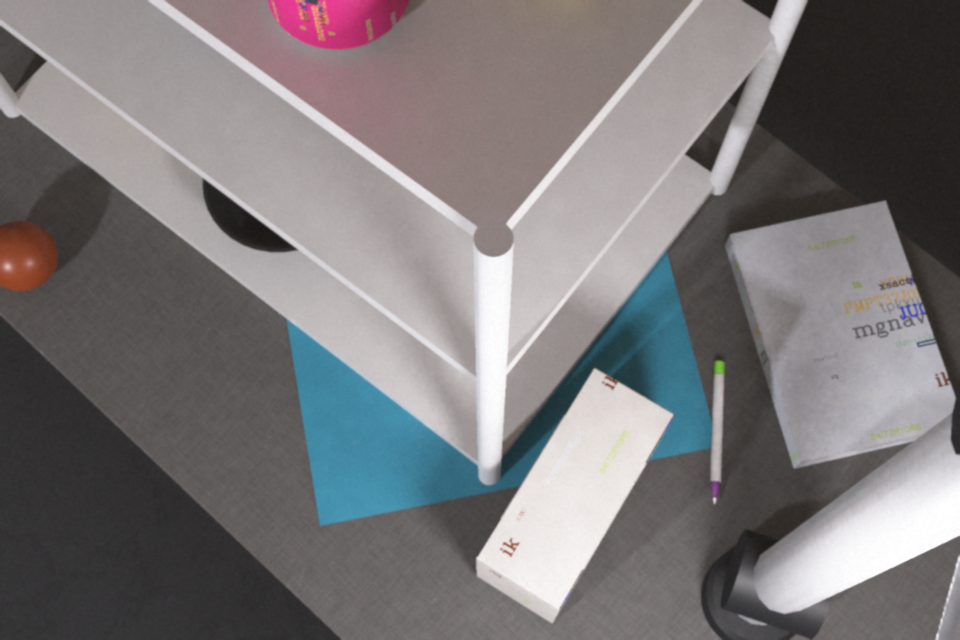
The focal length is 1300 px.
i need the depth for the pen at x=717, y=427
Use centimetres. A rough figure will do. Format: JSON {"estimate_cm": 102}
Find out if the book at x=840, y=333 is farther than 50 centimetres from the camera
Format: JSON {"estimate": true}
Taking 400 centimetres as the threshold, is point x=823, y=23 beyond it from the camera? Format: JSON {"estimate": false}
